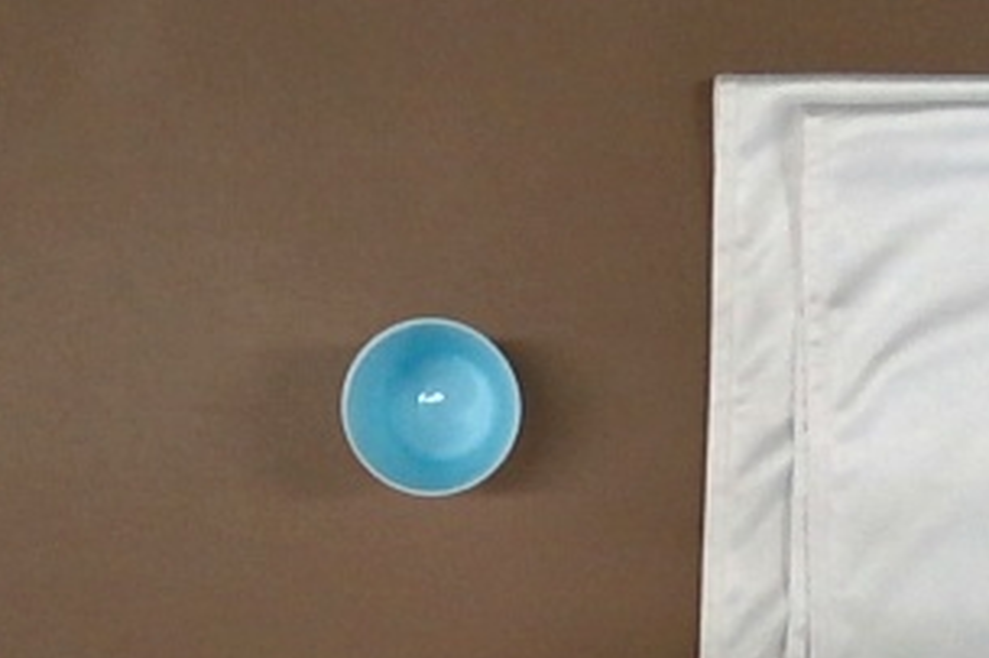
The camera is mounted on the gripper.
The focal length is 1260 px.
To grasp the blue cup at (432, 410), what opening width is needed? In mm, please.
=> Around 81 mm across.
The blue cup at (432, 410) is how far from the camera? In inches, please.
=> Roughly 23.3 in.
